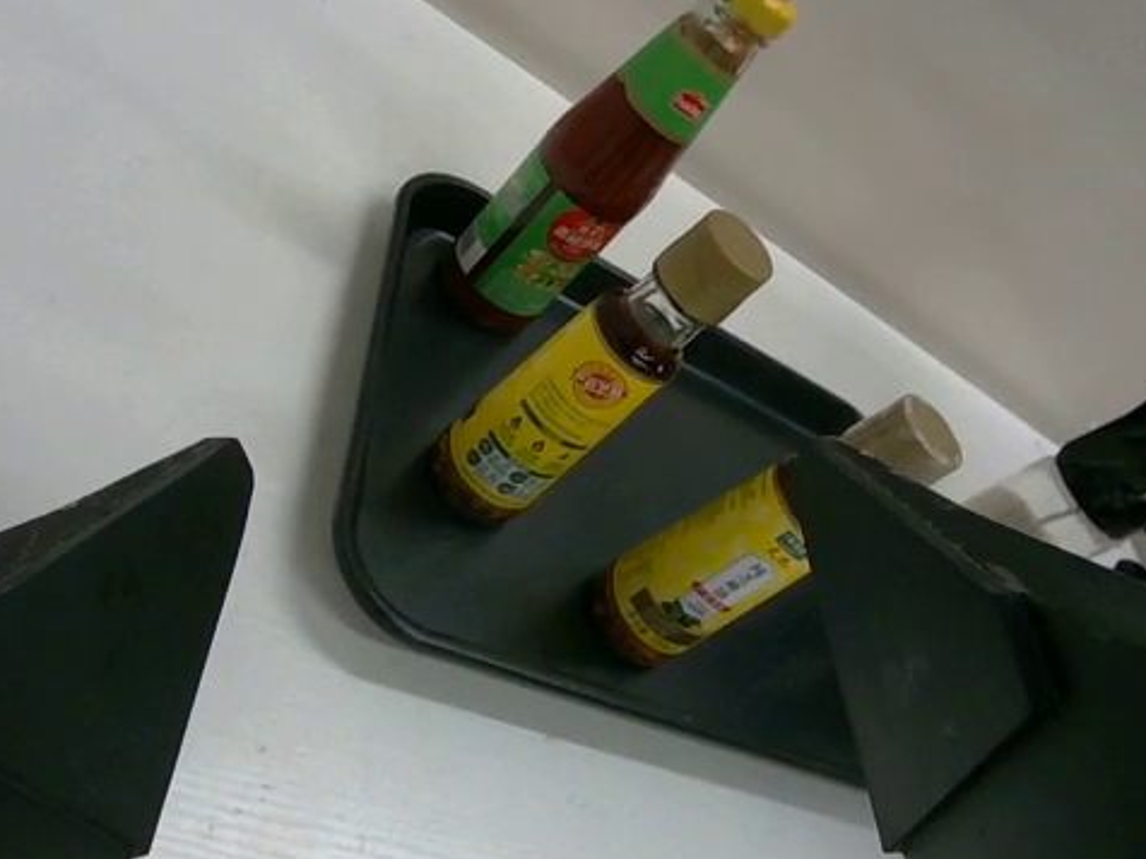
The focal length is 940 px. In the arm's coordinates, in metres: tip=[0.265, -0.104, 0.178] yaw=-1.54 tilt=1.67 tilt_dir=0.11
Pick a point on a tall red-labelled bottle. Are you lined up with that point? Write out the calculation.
Tall red-labelled bottle: pixel (610, 150)
Where the gripper would land if lowered vertically: (133, 793)
Error right in the picture ~ 0.073 m
Error up in the picture ~ 0.229 m
Picture right, in the arm's axes = (cos(yaw), sin(yaw)) = (cos(-1.54), sin(-1.54)) = (0.031, -1.000)
Picture up, in the arm's axes = (-sin(yaw), cos(yaw)) = (1.000, 0.031)
Move = error right * picture right + error up * picture up = 0.073 * (0.031, -1.000) + 0.229 * (1.000, 0.031) = (0.231, -0.066) m
Goal = tip + move = (0.265, -0.104) + (0.231, -0.066) = (0.496, -0.170) m
Length of the move = sqrt(0.231**2 + (-0.066)**2) = 0.240 m
Lined up (within 0.02 m)? 0.240 >= 0.02, so no
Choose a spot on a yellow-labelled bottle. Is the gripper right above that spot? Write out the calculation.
Yellow-labelled bottle: pixel (574, 391)
Where the gripper would land if lowered vertically: (133, 793)
Error right in the picture ~ 0.078 m
Error up in the picture ~ 0.124 m
Picture right, in the arm's axes = (cos(yaw), sin(yaw)) = (cos(-1.54), sin(-1.54)) = (0.031, -1.000)
Picture up, in the arm's axes = (-sin(yaw), cos(yaw)) = (1.000, 0.031)
Move = error right * picture right + error up * picture up = 0.078 * (0.031, -1.000) + 0.124 * (1.000, 0.031) = (0.126, -0.074) m
Goal = tip + move = (0.265, -0.104) + (0.126, -0.074) = (0.391, -0.178) m
Length of the move = sqrt(0.126**2 + (-0.074)**2) = 0.146 m
Lined up (within 0.02 m)? 0.146 >= 0.02, so no
